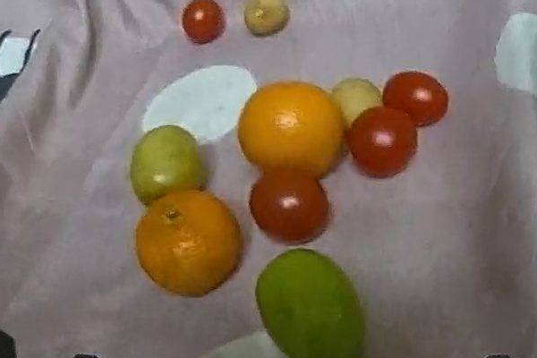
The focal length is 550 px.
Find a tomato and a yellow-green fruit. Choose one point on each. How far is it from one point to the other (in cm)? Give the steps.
Tomato: at (286, 200), depth ≈ 20.9 cm
Yellow-green fruit: at (167, 163), depth ≈ 23.6 cm
Gap in the image plane ≈ 5.5 cm
Depth gap = 23.6 - 20.9 = 2.7 cm
Straight-line distance = √(gap in the image plane² + depth gap²) = √(5.5² + 2.7²) = 6.1 cm
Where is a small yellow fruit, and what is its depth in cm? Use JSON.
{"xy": [267, 13], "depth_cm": 31.7}
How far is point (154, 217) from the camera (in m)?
0.207
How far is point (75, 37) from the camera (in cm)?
33.7
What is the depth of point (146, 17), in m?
0.357
